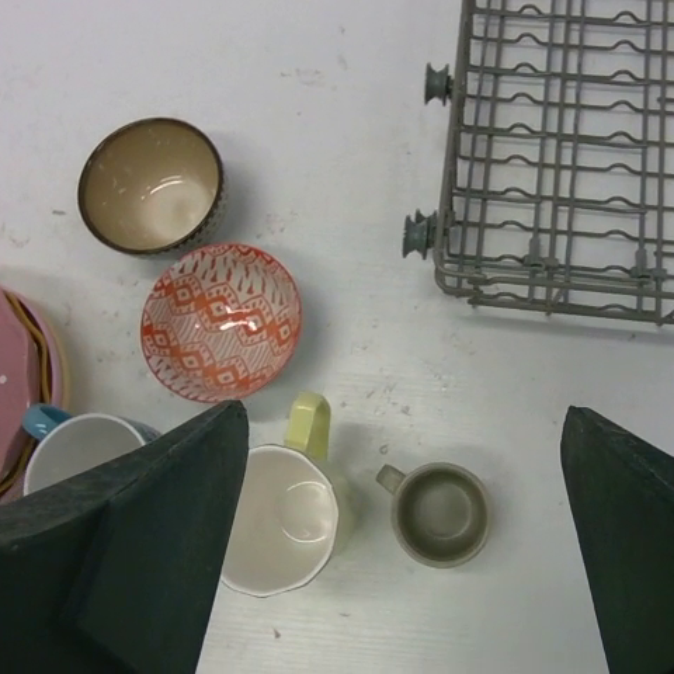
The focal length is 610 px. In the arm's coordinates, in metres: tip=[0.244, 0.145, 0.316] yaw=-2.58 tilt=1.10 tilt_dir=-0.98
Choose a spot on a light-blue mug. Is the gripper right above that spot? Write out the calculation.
Light-blue mug: at (89, 438)
Where the gripper would land: (434, 454)
Error right in the image ≈ -0.219 m
Error up in the image ≈ 0.007 m
Image right, in the arm's axes = (cos(yaw), sin(yaw)) = (cos(-2.58), sin(-2.58)) = (-0.846, -0.533)
Image up, in the arm's axes = (-sin(yaw), cos(yaw)) = (0.533, -0.846)
Move = error right × image right + error up × image up = -0.219 × (-0.846, -0.533) + 0.007 × (0.533, -0.846) = (0.189, 0.111) m
Target = tip + move = (0.244, 0.145) + (0.189, 0.111) = (0.433, 0.256) m
Length of the move = √(0.189² + 0.111²) = 0.219 m
Lined up (within 0.02 m)? 0.219 ≥ 0.02, so no
